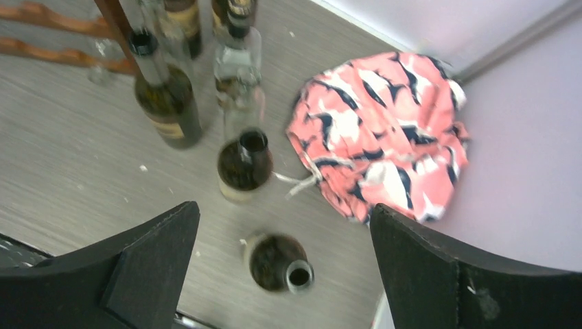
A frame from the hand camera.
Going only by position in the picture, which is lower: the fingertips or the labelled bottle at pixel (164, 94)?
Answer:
the fingertips
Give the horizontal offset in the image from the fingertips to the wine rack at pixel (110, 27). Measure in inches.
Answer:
9.7 inches left
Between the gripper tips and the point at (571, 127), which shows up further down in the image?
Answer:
the gripper tips
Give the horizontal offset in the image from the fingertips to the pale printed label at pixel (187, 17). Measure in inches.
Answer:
6.2 inches left
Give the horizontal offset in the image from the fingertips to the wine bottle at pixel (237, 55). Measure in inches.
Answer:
2.5 inches left
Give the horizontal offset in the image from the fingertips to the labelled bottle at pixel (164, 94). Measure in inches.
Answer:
5.8 inches left
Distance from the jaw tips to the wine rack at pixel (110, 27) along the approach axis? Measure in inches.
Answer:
13.4 inches
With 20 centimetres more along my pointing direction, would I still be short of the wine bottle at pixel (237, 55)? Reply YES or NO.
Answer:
YES
